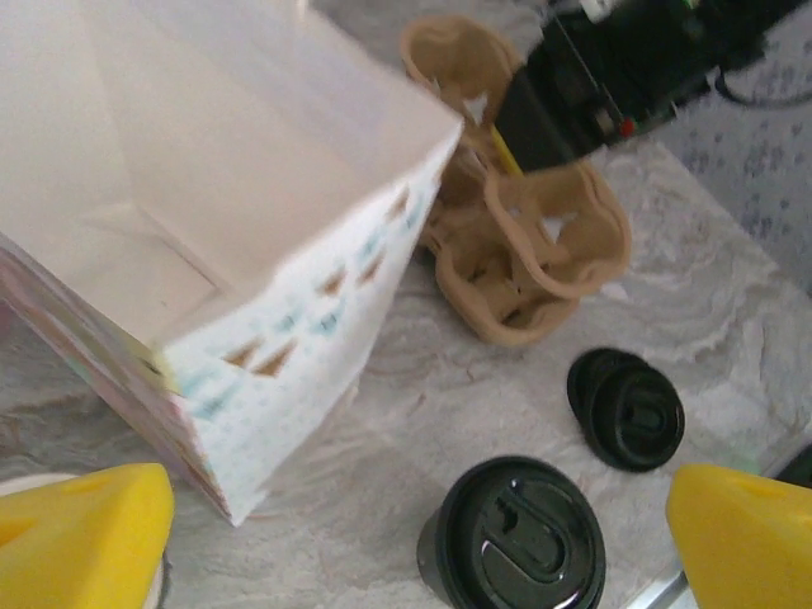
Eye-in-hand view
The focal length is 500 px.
Operator: Where should a robot be, right or left of the paper bag at (221,176), to push it away from the side edge of the picture it's nearest?
Robot: left
Operator: To move the paper bag at (221,176) toward the middle of the image, do I slide it left or right?
Robot: right
